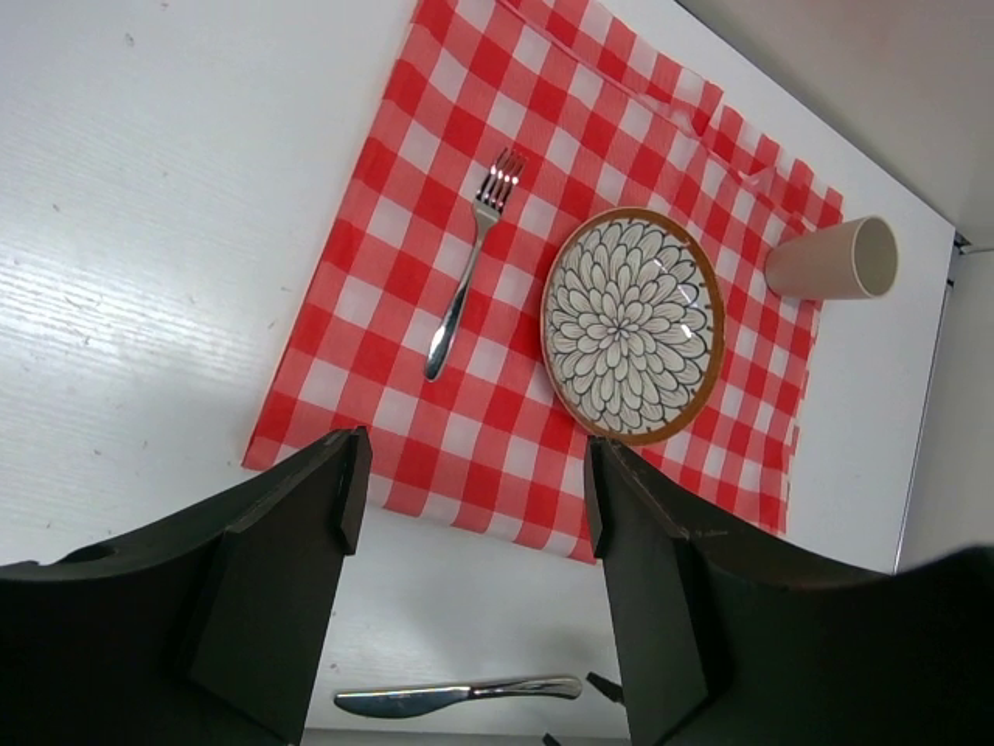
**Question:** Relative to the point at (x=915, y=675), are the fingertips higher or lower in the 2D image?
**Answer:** In the 2D image, the fingertips appear higher than the point at (x=915, y=675).

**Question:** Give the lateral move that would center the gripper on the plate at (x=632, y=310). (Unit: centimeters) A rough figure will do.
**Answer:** About 13 cm to the right, I think.

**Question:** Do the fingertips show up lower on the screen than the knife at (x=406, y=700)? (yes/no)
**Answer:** No.

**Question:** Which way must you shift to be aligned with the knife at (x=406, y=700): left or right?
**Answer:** Confirmed: left.

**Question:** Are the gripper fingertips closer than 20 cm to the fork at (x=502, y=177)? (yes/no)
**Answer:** No

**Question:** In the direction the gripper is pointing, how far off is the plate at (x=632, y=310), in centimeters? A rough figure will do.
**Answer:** Around 32 cm to go.

